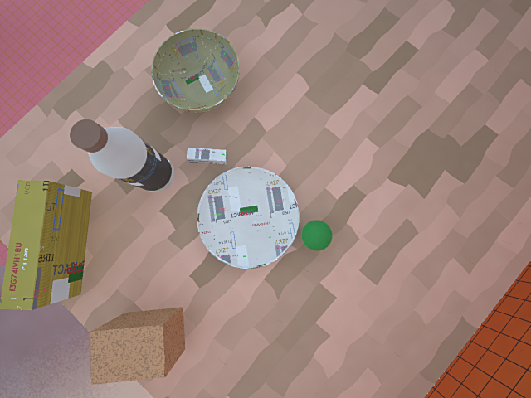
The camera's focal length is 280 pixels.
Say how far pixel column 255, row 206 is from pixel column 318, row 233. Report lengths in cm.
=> 10.9 centimeters
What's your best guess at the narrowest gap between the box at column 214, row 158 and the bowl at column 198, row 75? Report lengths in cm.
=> 5.3 centimeters
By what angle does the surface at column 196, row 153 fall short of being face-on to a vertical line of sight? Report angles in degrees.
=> 0°
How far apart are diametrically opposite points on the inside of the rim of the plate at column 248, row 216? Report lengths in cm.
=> 15.6 centimeters
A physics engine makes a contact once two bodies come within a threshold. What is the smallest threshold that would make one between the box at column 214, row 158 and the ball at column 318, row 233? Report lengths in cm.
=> 15.7 centimeters
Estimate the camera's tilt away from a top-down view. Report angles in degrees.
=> 7°
